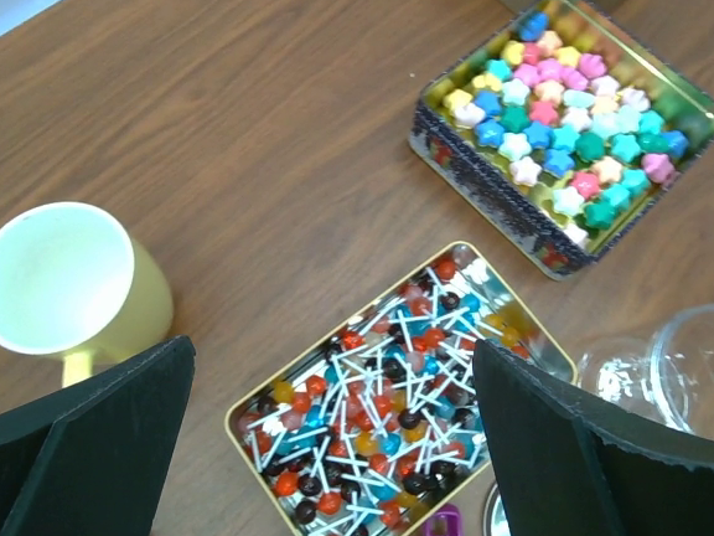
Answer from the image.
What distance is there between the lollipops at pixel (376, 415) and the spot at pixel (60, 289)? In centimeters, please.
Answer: 20.4 centimeters.
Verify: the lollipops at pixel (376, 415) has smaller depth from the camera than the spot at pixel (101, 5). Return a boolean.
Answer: True
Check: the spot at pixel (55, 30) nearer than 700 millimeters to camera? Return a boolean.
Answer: True
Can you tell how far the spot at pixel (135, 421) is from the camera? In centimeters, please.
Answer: 10.8 centimeters.
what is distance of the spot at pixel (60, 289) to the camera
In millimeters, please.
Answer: 280 millimeters.
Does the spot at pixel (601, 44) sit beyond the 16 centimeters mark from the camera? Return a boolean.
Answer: True
